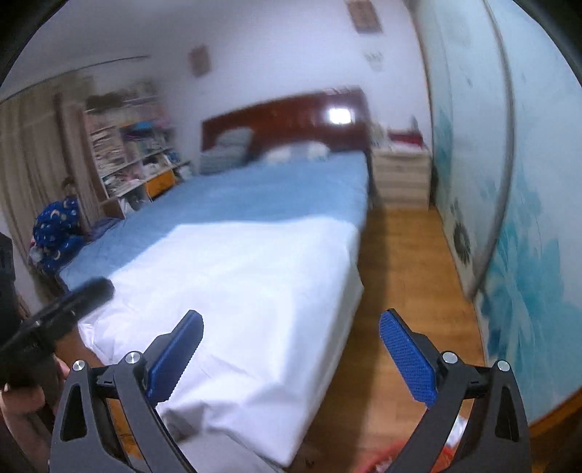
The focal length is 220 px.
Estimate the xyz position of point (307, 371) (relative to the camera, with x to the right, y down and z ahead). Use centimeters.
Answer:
(3.0, 21.7, 34.9)

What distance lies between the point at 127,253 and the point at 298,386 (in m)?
1.01

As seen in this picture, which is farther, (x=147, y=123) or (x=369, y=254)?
(x=147, y=123)

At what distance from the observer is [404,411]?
1.877 feet

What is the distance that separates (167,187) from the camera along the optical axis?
229.3 cm

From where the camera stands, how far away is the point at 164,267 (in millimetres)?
671

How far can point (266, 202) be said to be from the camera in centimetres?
104.2

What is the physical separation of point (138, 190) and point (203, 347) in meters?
2.33

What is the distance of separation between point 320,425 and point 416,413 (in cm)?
35.8

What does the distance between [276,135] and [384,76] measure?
122.2 cm

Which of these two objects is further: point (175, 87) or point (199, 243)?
point (175, 87)

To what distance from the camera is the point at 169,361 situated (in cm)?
7.3

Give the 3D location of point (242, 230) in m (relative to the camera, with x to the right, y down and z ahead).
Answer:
(-0.183, -0.066, 0.824)

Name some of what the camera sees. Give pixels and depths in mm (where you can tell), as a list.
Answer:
- bookshelf (131, 146): 1929 mm
- basket (400, 451)

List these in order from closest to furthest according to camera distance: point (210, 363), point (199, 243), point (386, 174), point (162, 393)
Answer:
point (162, 393)
point (210, 363)
point (199, 243)
point (386, 174)

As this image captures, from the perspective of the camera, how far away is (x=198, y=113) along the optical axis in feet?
7.34

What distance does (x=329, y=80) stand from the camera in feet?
5.46

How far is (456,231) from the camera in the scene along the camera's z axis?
112.2 centimetres
